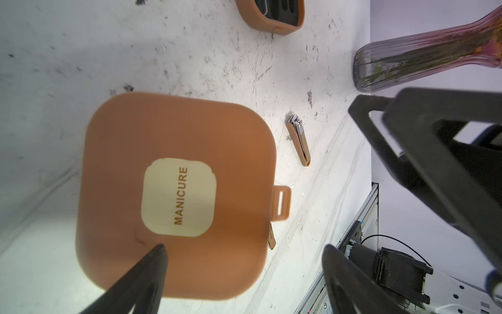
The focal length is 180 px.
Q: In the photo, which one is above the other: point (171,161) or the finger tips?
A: point (171,161)
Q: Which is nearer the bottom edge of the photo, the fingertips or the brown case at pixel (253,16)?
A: the fingertips
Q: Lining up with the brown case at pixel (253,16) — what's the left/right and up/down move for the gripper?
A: 0.7 centimetres to the right and 12.6 centimetres up
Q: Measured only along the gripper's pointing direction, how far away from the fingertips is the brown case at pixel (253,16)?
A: 16.6 centimetres
